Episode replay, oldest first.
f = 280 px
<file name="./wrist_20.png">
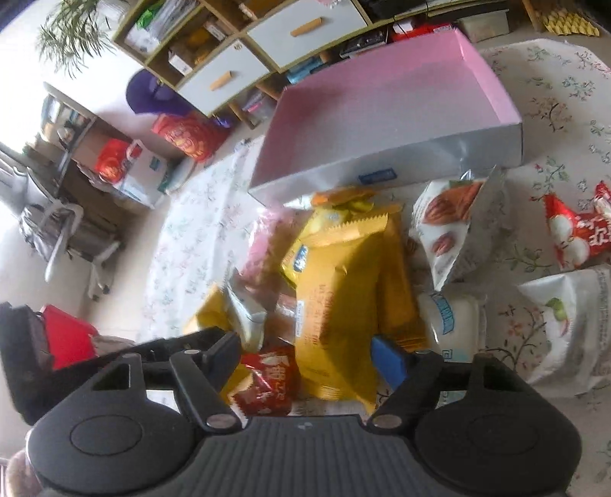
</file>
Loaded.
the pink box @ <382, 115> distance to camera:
27.6 cm
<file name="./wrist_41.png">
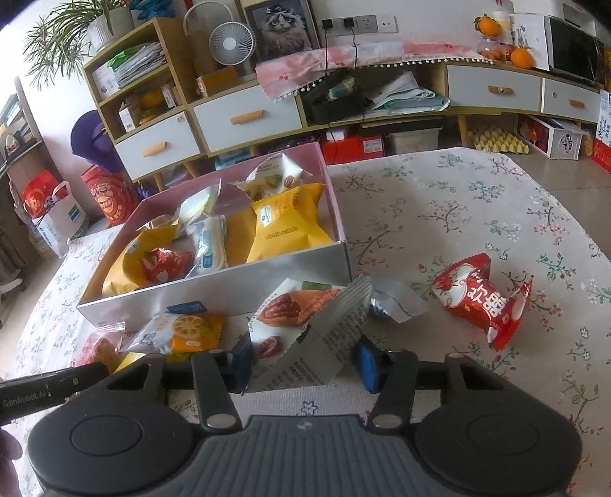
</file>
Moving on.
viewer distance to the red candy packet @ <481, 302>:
14.3 cm
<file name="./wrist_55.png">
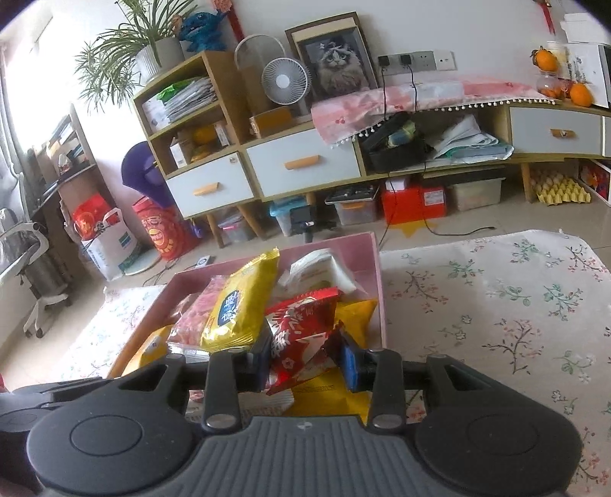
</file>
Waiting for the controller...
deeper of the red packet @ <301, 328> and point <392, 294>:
point <392, 294>
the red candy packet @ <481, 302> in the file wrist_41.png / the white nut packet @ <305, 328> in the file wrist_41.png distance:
10.7 cm
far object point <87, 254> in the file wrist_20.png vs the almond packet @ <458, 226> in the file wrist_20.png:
point <87, 254> in the file wrist_20.png
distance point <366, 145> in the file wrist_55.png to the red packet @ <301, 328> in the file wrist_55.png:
85.0 cm
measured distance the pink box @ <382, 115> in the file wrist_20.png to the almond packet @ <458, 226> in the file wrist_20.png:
20.4 cm
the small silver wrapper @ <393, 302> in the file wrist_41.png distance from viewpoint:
16.3 cm
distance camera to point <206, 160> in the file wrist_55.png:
97.6 cm
